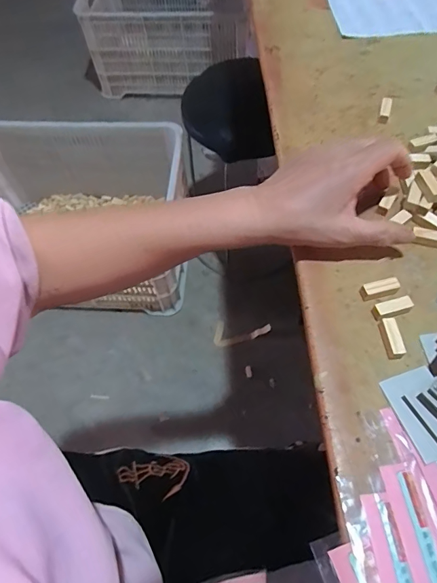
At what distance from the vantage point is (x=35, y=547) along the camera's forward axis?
24.9 cm

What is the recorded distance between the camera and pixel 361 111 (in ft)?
1.496

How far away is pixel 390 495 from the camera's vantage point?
265 mm

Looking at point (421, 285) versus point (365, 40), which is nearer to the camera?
point (421, 285)

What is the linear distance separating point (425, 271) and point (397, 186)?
93mm

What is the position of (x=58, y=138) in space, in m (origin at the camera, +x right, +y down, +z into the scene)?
(-0.458, -0.437, 1.167)

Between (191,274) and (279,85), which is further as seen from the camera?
(191,274)

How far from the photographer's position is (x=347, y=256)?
0.361 m

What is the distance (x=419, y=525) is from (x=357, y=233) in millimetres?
210

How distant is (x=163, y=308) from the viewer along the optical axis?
1.186 m

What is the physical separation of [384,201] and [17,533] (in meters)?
0.381

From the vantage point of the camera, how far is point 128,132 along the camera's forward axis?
1205 mm

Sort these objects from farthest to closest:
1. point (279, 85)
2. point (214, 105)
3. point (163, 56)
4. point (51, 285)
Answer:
point (163, 56)
point (214, 105)
point (279, 85)
point (51, 285)

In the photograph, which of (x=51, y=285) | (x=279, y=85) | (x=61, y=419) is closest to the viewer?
(x=51, y=285)

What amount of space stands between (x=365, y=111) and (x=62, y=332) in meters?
0.973

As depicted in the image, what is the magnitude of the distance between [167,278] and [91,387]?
1.183 feet

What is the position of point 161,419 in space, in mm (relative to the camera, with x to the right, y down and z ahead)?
(-144, 326, 1037)

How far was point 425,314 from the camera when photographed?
1.095 feet

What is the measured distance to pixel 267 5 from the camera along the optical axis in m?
0.578

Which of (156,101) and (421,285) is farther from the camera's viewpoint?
(156,101)

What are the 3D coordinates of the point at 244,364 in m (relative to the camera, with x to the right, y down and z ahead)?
(0.070, 0.196, 1.095)

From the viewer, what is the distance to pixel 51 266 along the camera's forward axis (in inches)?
13.32
